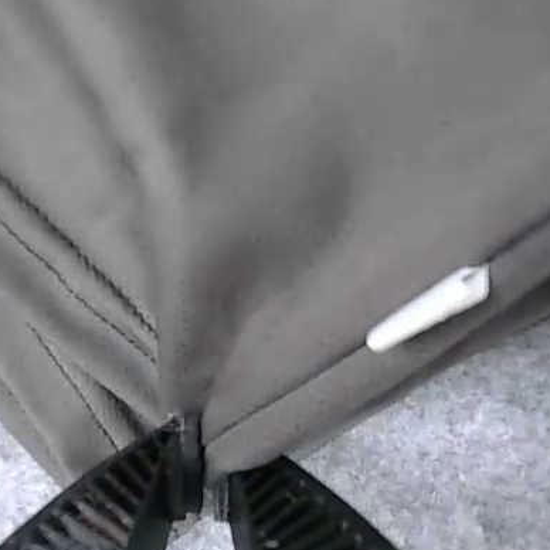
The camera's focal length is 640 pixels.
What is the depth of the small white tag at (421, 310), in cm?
12.2
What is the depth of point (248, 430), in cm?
13.4
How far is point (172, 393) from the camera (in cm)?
13.6
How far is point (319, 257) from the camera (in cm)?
13.5
